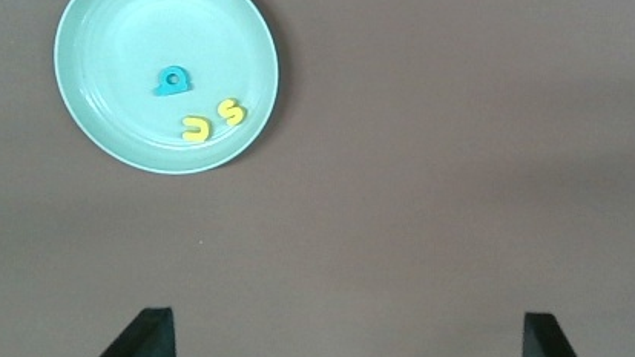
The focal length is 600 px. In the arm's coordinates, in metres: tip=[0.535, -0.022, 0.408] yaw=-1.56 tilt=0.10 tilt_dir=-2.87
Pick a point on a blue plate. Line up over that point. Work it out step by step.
Blue plate: at (163, 42)
Going straight down, the gripper lands at: (366, 80)
Gap right in the image ≈ -0.186 m
Gap up in the image ≈ 0.041 m
Image right, in the arm's axes = (cos(yaw), sin(yaw)) = (cos(-1.56), sin(-1.56)) = (0.011, -1.000)
Image up, in the arm's axes = (-sin(yaw), cos(yaw)) = (1.000, 0.011)
Move = gap right × image right + gap up × image up = -0.186 × (0.011, -1.000) + 0.041 × (1.000, 0.011) = (0.039, 0.186) m
Goal = tip + move = (0.535, -0.022) + (0.039, 0.186) = (0.574, 0.164) m
Length of the move = √(0.039² + 0.186²) = 0.190 m
Lined up already (within 0.02 m)? 0.190 ≥ 0.02, so no
